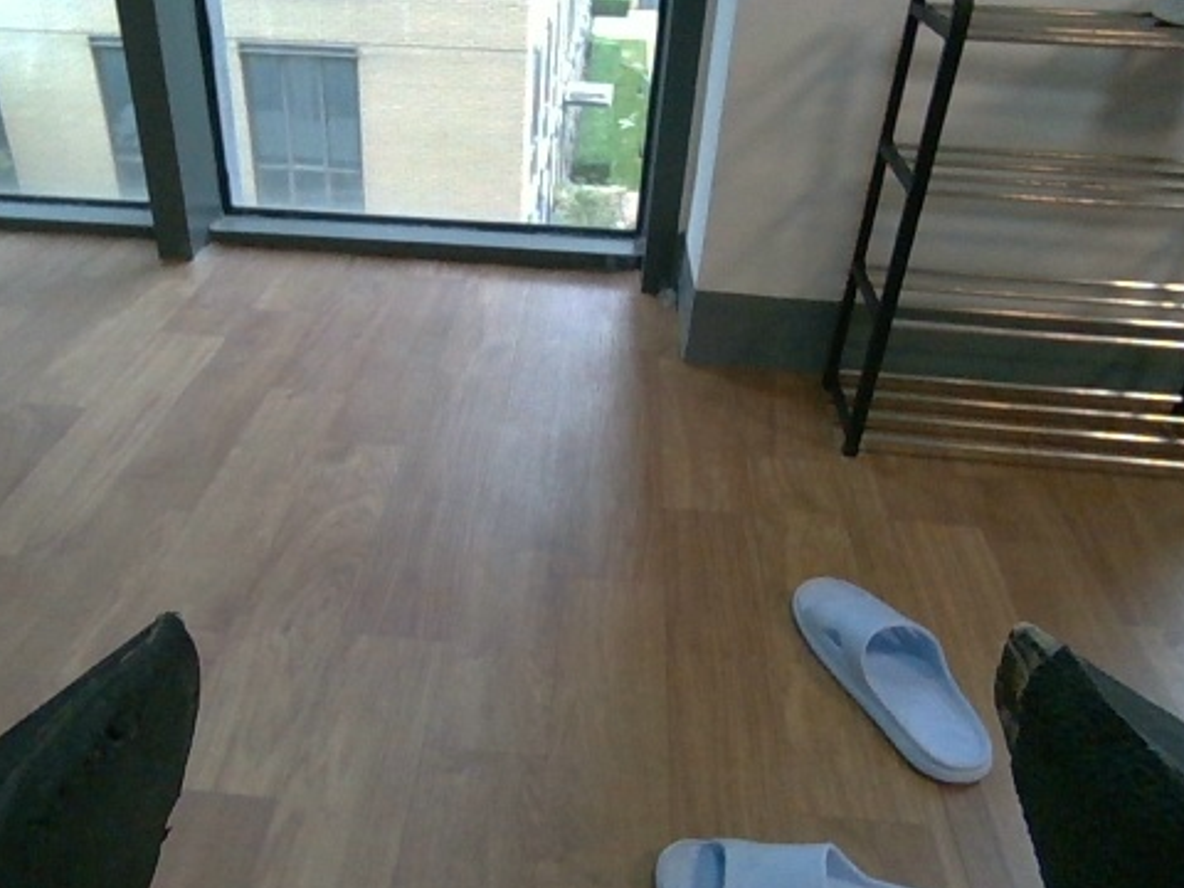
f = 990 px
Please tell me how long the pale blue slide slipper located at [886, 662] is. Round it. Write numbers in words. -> eight inches
